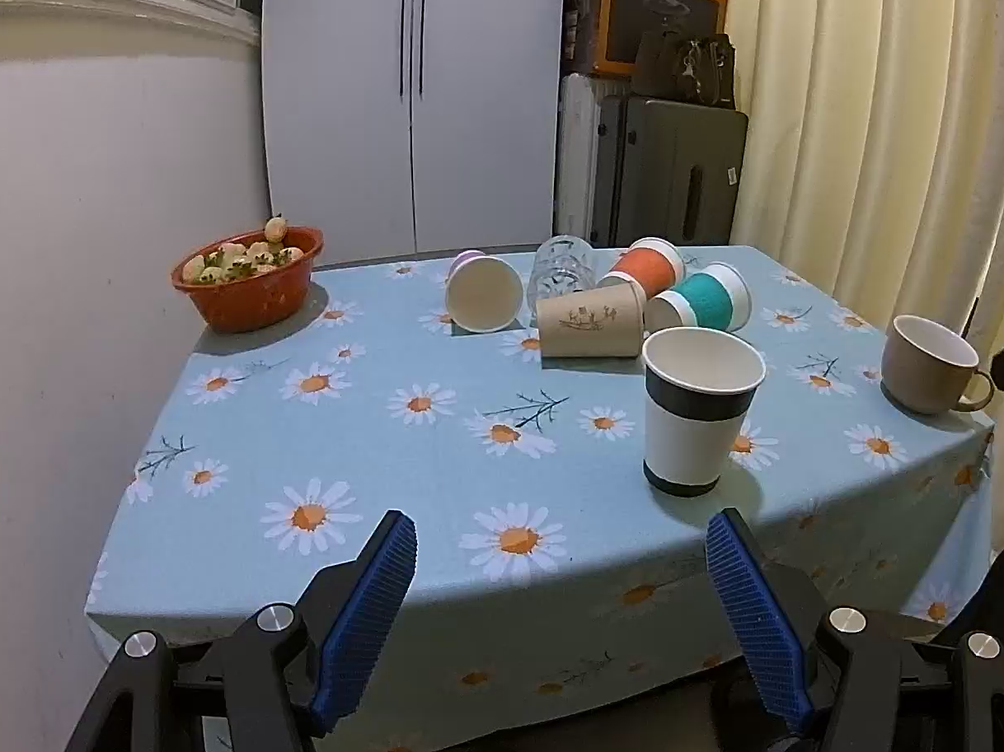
Does a rightward nudge carry the black-banded paper cup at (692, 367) away from the centre or toward the centre of the image? Away from the centre.
If I put my fingers on the left side of the black-banded paper cup, from the camera's view, are they between the black-banded paper cup and the beige mug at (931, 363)? No.
